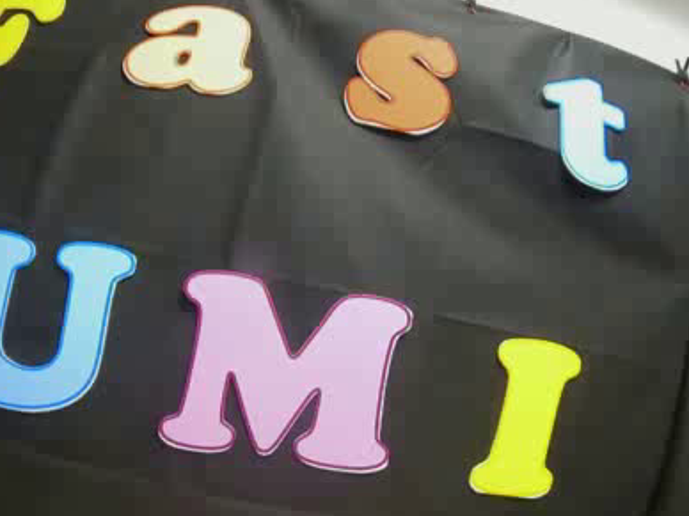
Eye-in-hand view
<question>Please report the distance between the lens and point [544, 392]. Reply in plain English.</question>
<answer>Somewhere near 0.899 m.</answer>
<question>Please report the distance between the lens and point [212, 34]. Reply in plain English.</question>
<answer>Somewhere near 0.994 m.</answer>
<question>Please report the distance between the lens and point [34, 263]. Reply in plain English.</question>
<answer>Somewhere near 0.829 m.</answer>
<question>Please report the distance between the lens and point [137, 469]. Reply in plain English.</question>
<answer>Somewhere near 0.760 m.</answer>
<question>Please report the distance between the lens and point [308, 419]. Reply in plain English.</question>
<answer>Somewhere near 0.824 m.</answer>
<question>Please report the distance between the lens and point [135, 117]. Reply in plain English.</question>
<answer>Somewhere near 0.924 m.</answer>
